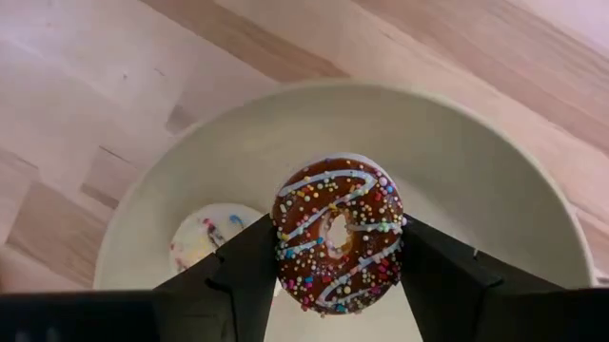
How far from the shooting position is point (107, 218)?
0.150 meters

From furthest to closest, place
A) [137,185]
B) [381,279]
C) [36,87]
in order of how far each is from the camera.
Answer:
[36,87] → [137,185] → [381,279]

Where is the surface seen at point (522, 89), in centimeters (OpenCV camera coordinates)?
(9.9, -3.9, 14.3)

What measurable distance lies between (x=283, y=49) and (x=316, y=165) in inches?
2.78

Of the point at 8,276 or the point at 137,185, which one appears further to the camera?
the point at 8,276

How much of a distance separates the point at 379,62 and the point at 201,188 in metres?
0.099

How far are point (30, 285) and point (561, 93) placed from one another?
276mm

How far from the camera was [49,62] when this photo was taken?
13.9 cm

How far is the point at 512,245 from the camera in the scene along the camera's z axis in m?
0.142

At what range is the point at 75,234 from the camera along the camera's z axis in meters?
0.151

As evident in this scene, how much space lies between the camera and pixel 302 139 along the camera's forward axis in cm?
13.2

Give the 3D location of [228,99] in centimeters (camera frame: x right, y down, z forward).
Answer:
(-3.8, -3.4, 14.5)

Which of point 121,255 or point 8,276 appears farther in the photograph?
point 8,276

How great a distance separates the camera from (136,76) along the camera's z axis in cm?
14.0

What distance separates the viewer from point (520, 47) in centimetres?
14.2

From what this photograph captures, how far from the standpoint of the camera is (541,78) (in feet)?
0.467

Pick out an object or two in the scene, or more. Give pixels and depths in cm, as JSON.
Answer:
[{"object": "pale sprinkled donut", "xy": [206, 237], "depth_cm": 12.4}, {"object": "cream plate", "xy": [476, 180], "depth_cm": 13.4}, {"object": "brown donut", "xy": [339, 234], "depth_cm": 10.2}]

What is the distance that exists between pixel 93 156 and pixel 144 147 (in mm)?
25
